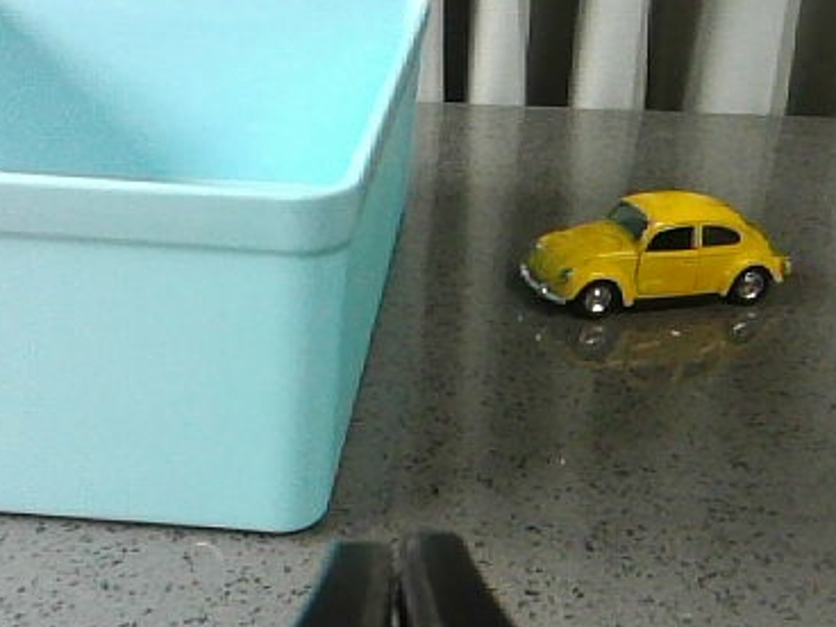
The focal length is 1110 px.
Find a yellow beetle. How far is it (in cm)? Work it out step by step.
Location: (664, 241)
Edge pixels: (522, 261), (769, 242)
Size in the image = √((769 - 522)² + (261 - 242)²) = 248 px
Real size ≈ 10.2 cm
Distance from the camera = focal length × real size / size in the image = 1110 × 10.2 / 248 = 45.7 cm
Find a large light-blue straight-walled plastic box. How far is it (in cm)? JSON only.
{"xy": [44, 235], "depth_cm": 26.4}
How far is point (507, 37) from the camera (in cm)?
75.8
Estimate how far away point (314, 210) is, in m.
0.26
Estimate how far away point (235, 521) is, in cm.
30.4
